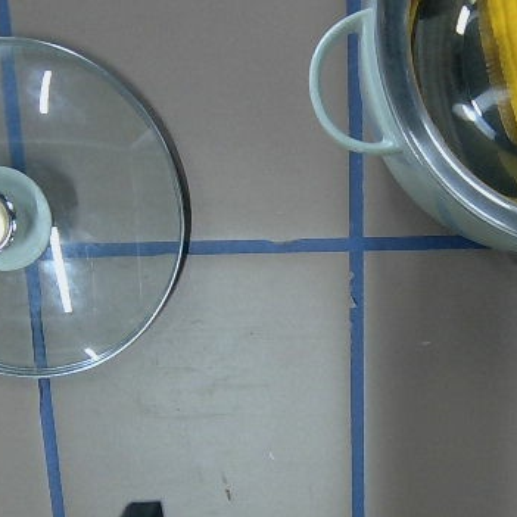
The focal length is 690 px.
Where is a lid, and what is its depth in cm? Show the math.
Location: (75, 280)
Endpoints: (10, 374), (34, 38)
Size in pixels = √((34 - 10)² + (374 - 38)²) = 337 px
True size ≈ 24.0 cm
Distance = focal length · true size / size in pixels = 690 · 24.0 / 337 = 49.1 cm
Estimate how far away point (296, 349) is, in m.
0.510
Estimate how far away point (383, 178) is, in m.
0.481
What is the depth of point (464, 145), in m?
0.438
